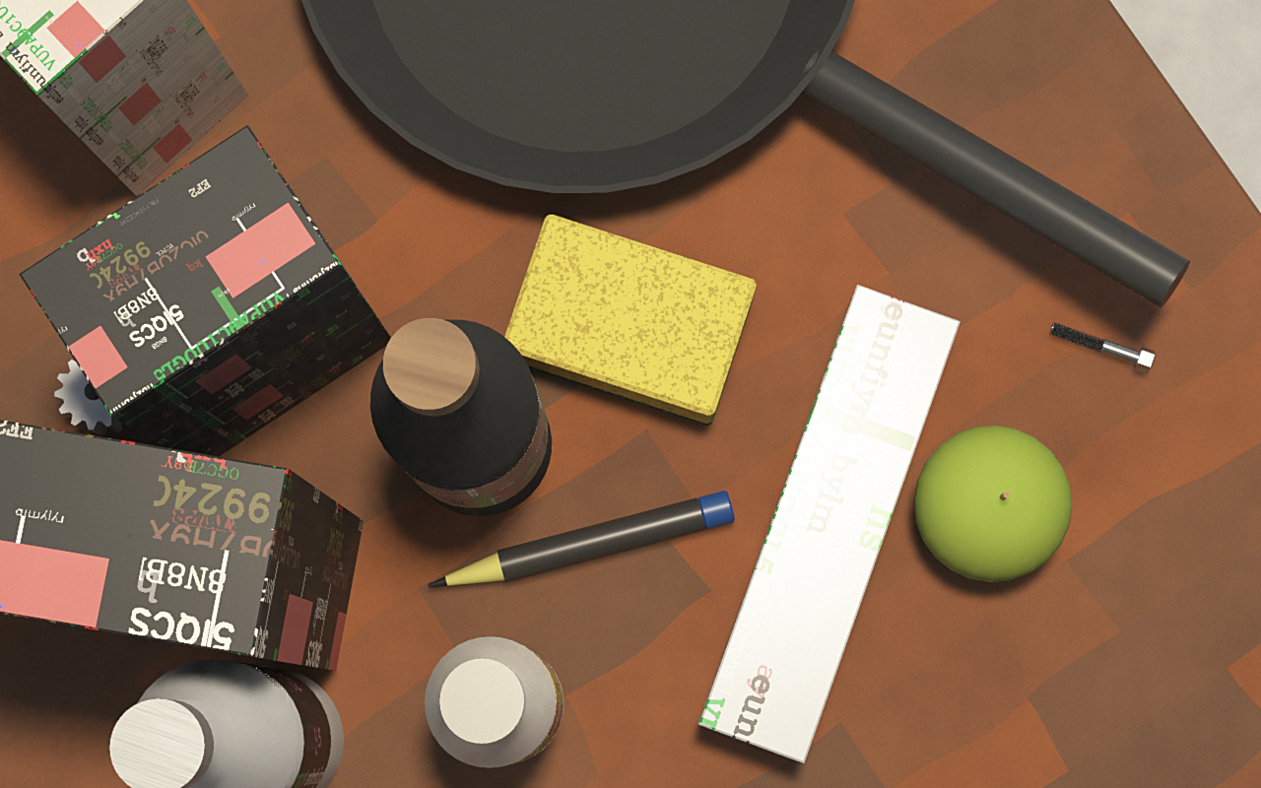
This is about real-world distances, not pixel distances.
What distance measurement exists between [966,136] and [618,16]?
6.41 inches

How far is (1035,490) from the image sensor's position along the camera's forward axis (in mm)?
960

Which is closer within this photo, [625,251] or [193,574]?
[193,574]

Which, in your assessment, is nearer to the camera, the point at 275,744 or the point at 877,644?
the point at 275,744

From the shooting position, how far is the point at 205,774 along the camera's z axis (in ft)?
2.619

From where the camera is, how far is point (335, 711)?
0.999 m

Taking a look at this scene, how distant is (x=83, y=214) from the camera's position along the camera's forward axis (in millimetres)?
1036

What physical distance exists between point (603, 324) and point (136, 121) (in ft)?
0.661

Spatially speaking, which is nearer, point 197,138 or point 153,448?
point 153,448

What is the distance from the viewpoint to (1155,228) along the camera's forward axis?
1.030 metres

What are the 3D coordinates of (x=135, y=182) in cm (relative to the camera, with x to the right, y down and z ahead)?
(-20.6, -8.8, 102.1)

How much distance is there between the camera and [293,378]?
38.30 inches

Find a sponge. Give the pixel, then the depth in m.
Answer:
[630, 319], 0.990 m

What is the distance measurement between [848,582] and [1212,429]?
6.81 inches

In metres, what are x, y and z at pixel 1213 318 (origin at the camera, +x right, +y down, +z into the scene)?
(0.244, -0.032, 1.025)

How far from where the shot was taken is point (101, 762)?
1005 mm

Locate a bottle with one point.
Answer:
(461, 415)

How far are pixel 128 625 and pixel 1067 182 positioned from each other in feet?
1.476

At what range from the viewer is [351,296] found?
0.908m
